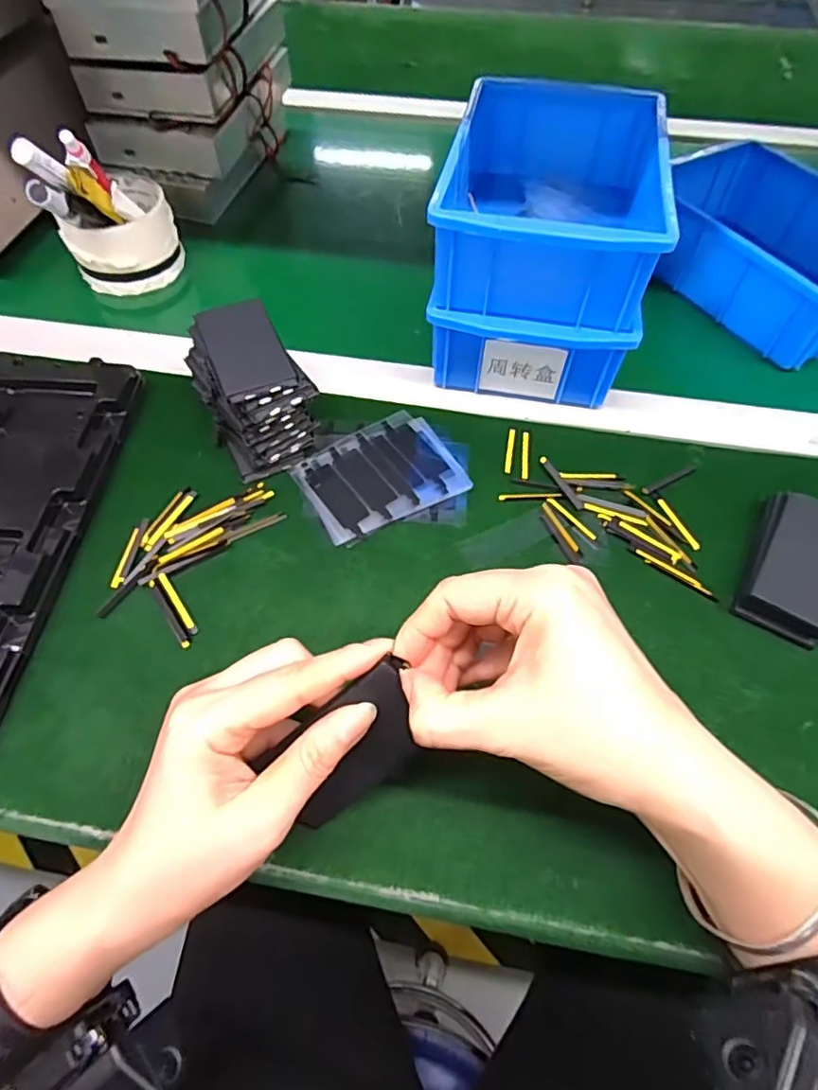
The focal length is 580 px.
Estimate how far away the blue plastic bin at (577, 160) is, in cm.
38.9
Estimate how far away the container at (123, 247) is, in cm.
47.7
